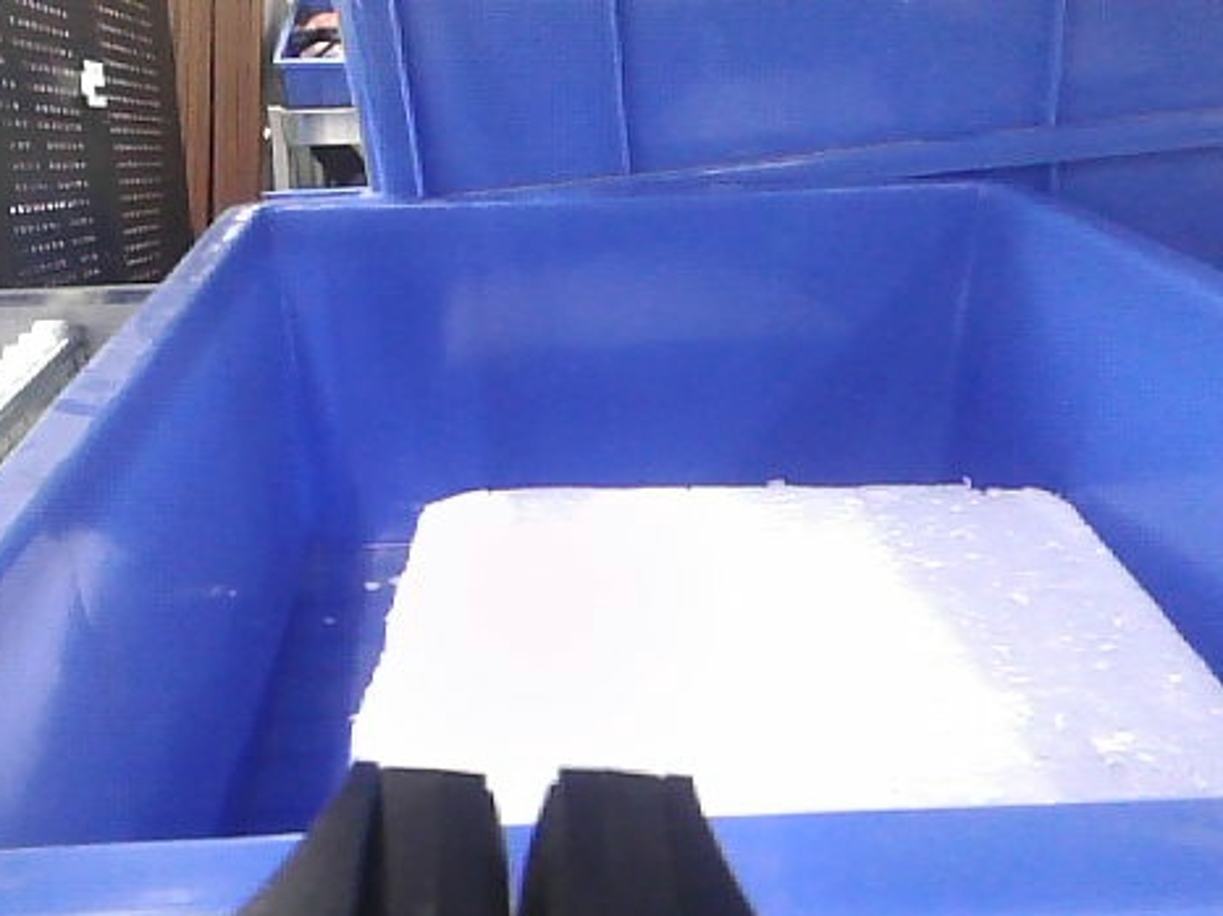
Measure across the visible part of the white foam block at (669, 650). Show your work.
True size ≈ 23.5 cm
Endpoints: (382, 658), (1182, 638)
Size in the image = √((1182 - 382)² + (658 - 638)²) = 800 px
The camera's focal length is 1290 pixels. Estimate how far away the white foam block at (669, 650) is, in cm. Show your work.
Distance from the camera = focal length × true size / size in the image = 1290 × 23.5 / 800 = 37.9 cm
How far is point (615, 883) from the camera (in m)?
0.099
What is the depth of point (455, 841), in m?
0.106
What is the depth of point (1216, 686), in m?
0.359
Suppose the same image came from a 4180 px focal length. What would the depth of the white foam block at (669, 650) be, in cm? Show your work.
Distance from the camera = focal length × true size / size in the image = 4180 × 23.5 / 800 = 122.8 cm
